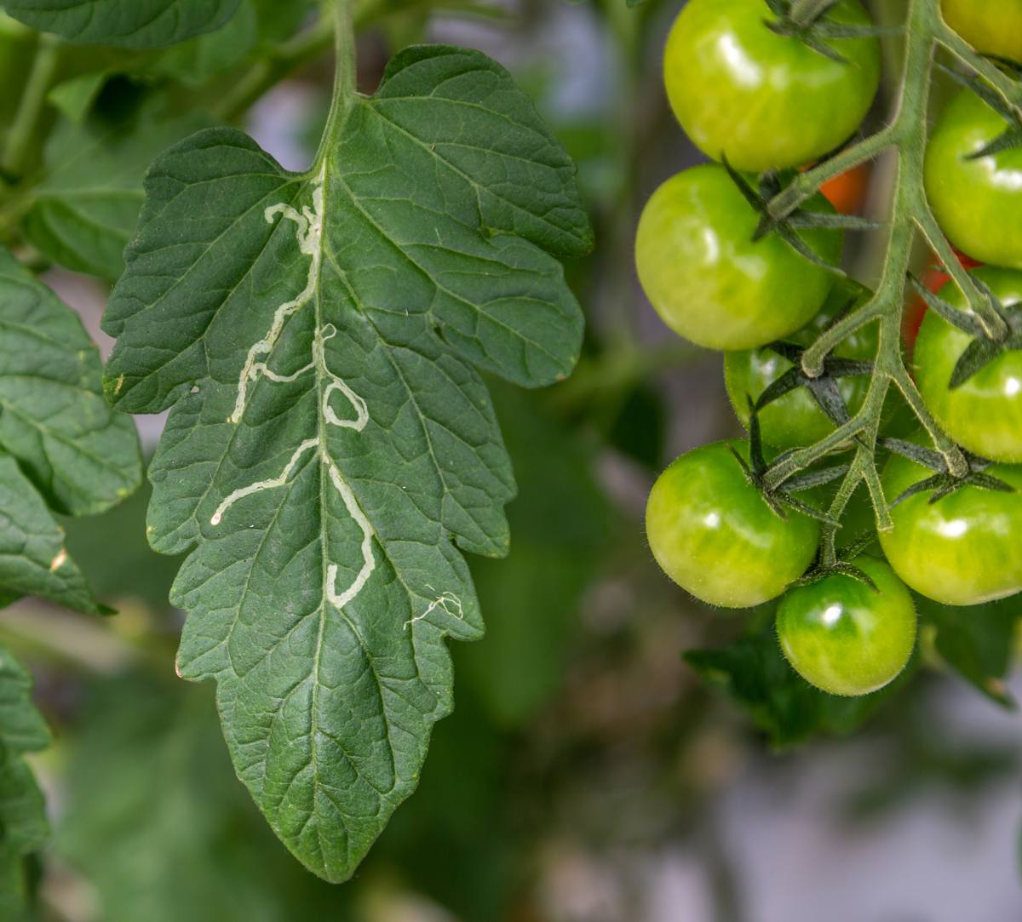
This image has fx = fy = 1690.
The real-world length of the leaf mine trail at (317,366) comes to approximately 2.7 inches.
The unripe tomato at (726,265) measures 1.2 inches across.
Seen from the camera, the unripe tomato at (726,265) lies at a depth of 9.8 inches.
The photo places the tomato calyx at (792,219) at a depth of 9.8 inches.
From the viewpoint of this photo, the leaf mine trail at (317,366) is 11.2 inches away.
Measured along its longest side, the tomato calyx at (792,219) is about 1.0 inches.
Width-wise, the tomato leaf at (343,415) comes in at 2.6 inches.
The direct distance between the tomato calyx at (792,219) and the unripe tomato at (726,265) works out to 0.5 inches.
